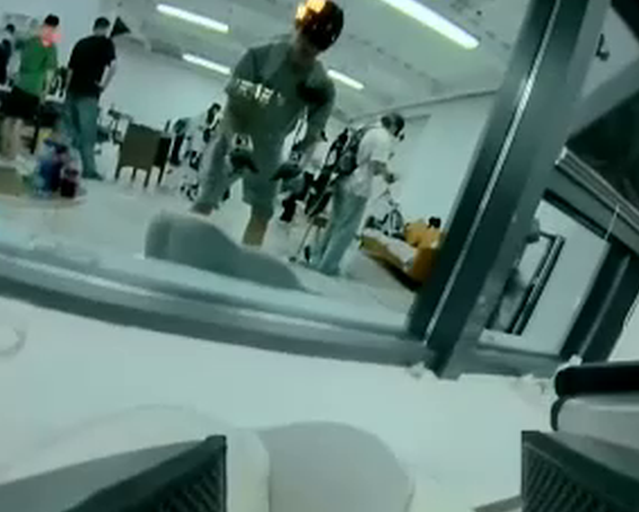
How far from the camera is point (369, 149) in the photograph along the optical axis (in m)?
2.804

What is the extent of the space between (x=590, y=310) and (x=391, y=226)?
3.685m

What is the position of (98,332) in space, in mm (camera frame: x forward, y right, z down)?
(607, -430, 141)

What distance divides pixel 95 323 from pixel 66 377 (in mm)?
177

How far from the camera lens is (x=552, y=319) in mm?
1400

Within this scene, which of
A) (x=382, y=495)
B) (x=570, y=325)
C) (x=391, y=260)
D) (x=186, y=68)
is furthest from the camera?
(x=186, y=68)

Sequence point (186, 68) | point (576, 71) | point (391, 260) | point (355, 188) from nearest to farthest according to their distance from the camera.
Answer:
point (576, 71) → point (355, 188) → point (391, 260) → point (186, 68)

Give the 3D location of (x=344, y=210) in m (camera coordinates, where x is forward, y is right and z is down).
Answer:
(2.975, 0.212, -0.399)

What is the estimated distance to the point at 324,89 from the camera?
1548mm

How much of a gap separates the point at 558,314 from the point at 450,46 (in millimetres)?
3570

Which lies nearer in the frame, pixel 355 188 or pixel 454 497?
pixel 454 497

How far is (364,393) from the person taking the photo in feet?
2.331

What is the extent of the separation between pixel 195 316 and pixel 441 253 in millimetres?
706

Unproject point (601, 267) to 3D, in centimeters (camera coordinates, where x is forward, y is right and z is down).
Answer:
(121.7, 126.5, 3.8)

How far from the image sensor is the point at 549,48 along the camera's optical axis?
2.429ft

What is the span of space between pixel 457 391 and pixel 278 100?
4.629 ft

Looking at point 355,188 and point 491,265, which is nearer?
point 491,265

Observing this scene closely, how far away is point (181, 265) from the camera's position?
1154 millimetres

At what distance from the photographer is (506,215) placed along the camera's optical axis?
786mm

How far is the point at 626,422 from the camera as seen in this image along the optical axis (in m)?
0.098

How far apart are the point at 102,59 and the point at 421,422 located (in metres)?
4.376

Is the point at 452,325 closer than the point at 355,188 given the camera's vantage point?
Yes

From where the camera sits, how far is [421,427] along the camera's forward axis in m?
0.651
